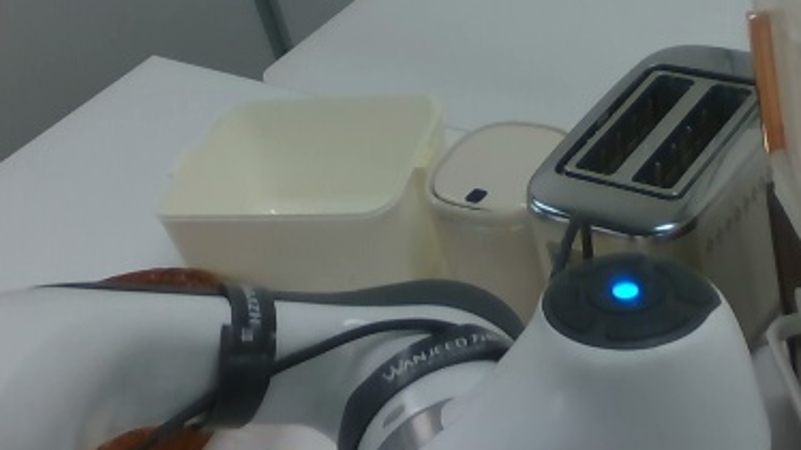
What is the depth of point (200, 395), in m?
0.571
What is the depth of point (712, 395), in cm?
50.6
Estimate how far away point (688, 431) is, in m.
0.506
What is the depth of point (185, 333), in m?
0.556
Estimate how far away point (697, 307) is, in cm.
51.2
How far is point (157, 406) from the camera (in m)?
0.563
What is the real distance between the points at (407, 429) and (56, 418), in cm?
14.2
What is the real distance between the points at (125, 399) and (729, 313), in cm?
25.2
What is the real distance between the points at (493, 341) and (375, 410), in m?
0.063
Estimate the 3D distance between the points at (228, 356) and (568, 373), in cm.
15.9
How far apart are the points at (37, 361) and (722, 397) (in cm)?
25.9
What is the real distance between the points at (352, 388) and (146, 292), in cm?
10.1
